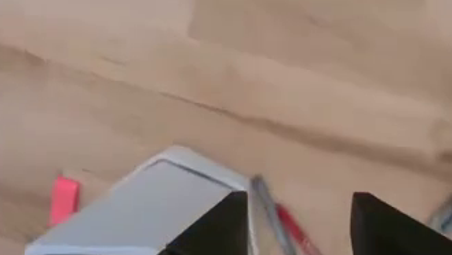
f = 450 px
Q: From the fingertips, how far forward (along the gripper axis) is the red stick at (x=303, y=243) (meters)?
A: Roughly 0.216 meters ahead of the tips.
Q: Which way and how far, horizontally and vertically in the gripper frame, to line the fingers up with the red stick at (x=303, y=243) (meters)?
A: Move the gripper 0.024 meters right and 0.160 meters down.
